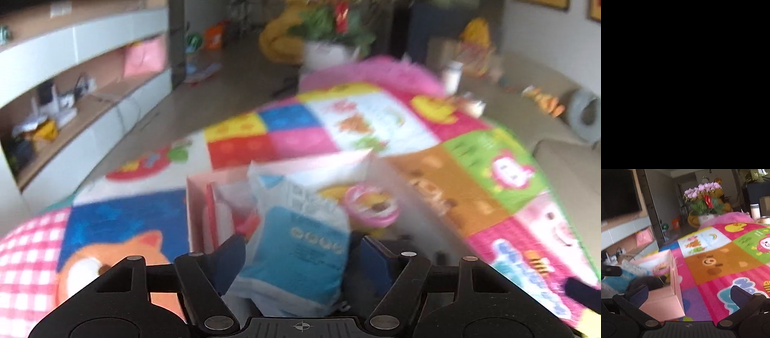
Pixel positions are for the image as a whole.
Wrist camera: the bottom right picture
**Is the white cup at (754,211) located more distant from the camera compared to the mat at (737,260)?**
Yes

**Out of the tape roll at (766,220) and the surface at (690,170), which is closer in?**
tape roll at (766,220)

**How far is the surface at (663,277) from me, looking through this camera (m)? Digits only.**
0.283

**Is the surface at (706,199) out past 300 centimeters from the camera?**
No

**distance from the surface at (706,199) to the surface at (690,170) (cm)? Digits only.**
475.8

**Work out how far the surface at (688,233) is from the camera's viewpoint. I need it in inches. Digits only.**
126.2

